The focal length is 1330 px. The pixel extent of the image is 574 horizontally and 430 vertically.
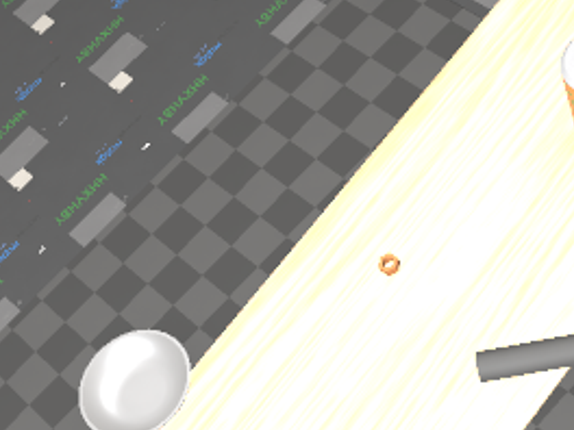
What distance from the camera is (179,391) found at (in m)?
1.129

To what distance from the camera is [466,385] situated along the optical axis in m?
1.049

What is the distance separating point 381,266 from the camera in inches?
44.28

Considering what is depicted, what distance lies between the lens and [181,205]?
4.088ft

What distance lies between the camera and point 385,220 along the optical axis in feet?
3.799
